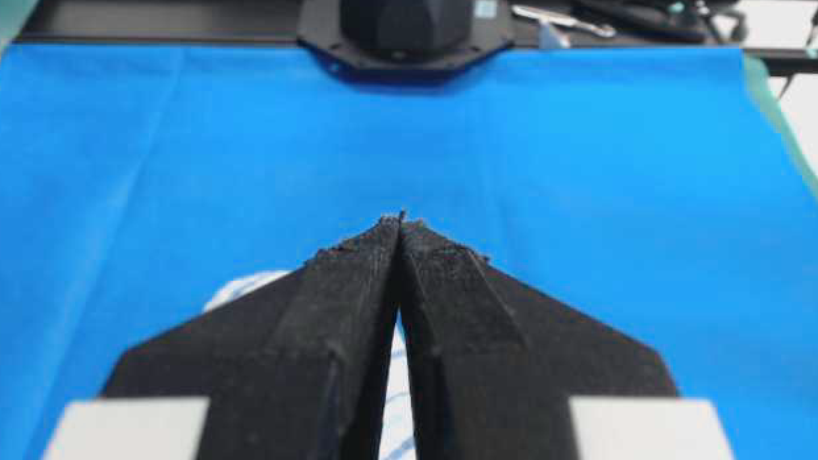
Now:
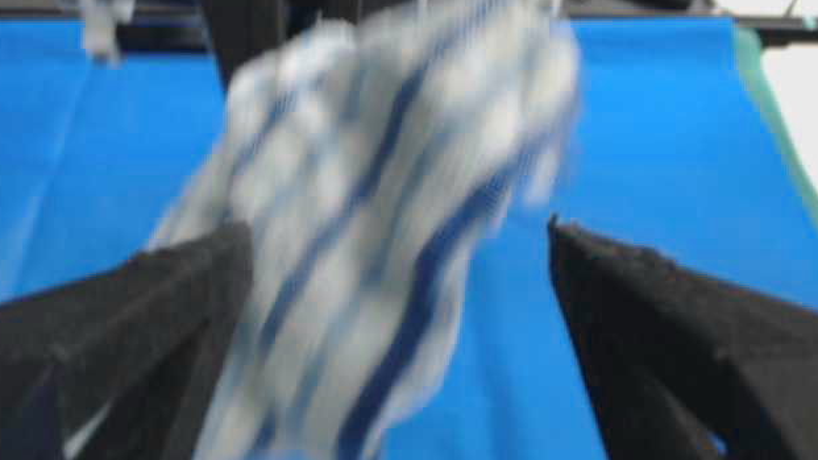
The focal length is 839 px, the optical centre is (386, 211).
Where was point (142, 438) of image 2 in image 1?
on the gripper
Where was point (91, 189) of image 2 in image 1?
[178, 165]
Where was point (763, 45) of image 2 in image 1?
[770, 71]
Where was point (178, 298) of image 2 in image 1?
on the gripper
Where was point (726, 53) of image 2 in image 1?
[734, 75]
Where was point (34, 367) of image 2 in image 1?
on the gripper
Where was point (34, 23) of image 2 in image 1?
[128, 47]
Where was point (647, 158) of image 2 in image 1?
[663, 151]
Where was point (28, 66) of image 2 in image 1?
[122, 80]
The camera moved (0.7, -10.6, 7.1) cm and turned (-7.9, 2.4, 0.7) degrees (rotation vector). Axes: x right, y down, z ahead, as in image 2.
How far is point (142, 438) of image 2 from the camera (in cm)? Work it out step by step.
In image 1: it moves with the camera, so can't triangulate
Estimated depth ≈ 12.9 cm
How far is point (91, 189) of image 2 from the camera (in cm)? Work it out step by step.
In image 1: (178, 165)
Lens distortion: small
Corrected for the turn = (178, 165) rotated by (7.9, -2.4, -0.7) degrees = (135, 49)
Shift in y = 49 − 189 = -140 px
Pixels from centre = 49 − 211 = -162 px
Depth = (focal length × move down − pixels from centre × move ahead) ÷ shift = (839 × (-10.6) − (-162) × 7.1) ÷ (-140) = (-8893.4 − (-1150.2)) ÷ (-140) = -7743.2 ÷ (-140) = 55.3 cm
